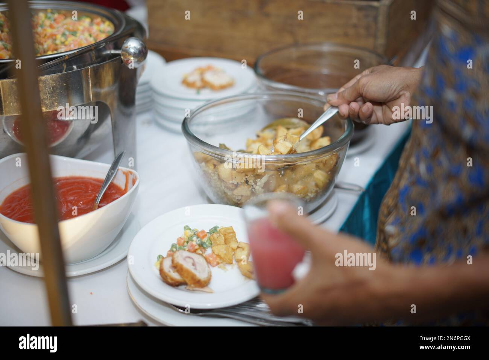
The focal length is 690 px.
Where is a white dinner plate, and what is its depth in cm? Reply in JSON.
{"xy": [163, 242], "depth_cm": 118.1}
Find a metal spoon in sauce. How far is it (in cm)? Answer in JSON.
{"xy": [108, 179], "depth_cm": 123.6}
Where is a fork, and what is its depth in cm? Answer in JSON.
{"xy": [233, 316], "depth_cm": 105.4}
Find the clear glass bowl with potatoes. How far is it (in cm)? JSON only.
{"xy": [265, 148], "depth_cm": 129.4}
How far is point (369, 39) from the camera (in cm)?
176.2
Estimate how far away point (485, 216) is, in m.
0.89
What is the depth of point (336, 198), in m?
1.39
